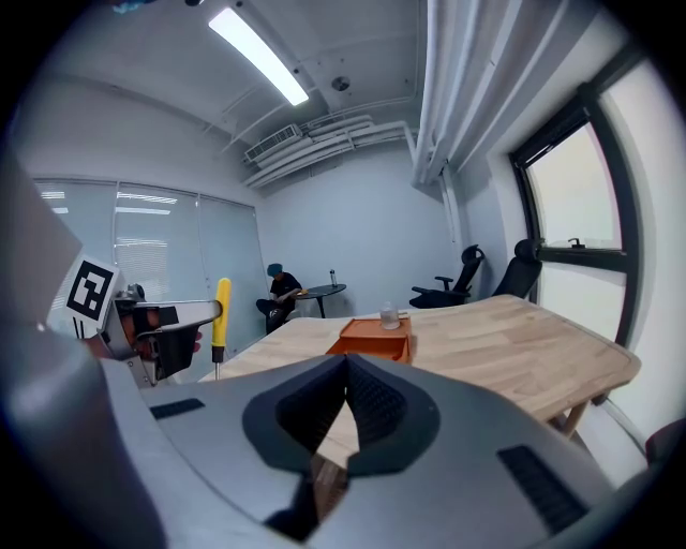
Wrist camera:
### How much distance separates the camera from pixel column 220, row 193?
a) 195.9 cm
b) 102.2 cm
a

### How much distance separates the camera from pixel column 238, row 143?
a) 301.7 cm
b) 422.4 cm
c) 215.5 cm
c

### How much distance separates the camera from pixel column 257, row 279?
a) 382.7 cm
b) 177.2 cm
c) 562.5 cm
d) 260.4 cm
d

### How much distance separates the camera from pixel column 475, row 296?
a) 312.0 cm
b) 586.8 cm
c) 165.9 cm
c

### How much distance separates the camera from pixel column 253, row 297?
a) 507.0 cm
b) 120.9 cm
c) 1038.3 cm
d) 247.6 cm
d

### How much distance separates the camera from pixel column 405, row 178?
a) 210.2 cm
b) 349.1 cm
a

